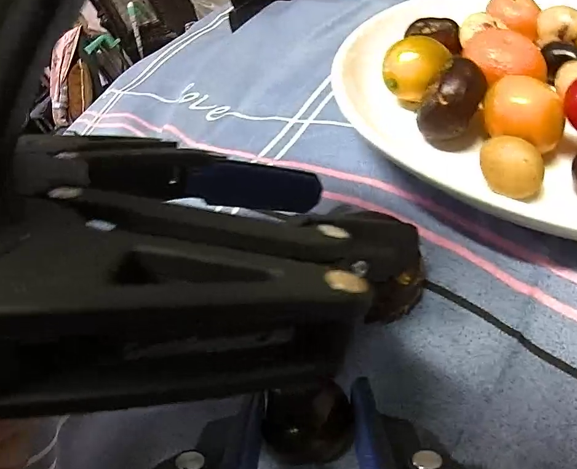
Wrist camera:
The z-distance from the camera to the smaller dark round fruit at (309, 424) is 10.4 centimetres.
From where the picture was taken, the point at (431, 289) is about 13.6 centimetres away.
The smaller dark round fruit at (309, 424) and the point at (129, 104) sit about 39.5 centimetres from each other.
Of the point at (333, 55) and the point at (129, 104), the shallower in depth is the point at (333, 55).
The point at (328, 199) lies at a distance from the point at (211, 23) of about 44.2 centimetres.
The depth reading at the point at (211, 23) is 48.6 centimetres.
